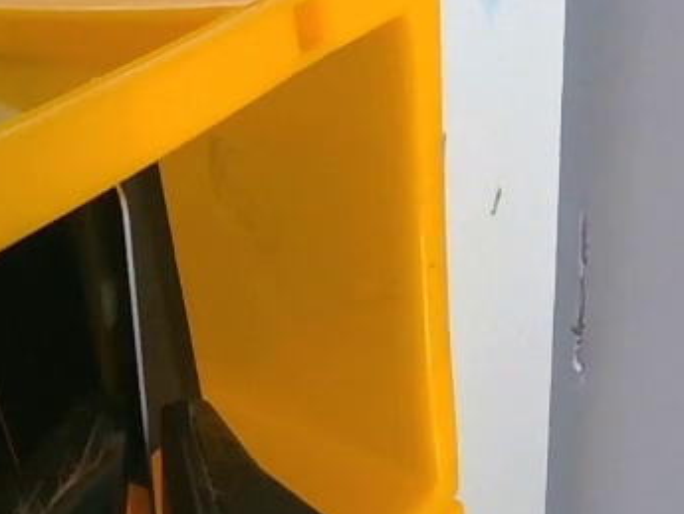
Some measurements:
Question: Is the separation between the spot at pixel 381,70 and the camera under 8.8cm? Yes or no?
Answer: No

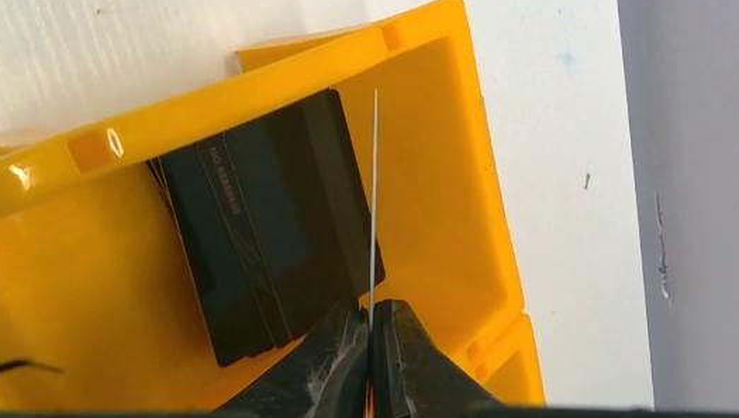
Question: Is the separation between the spot at pixel 593,256 and the camera under 80cm? Yes or no?
Answer: Yes

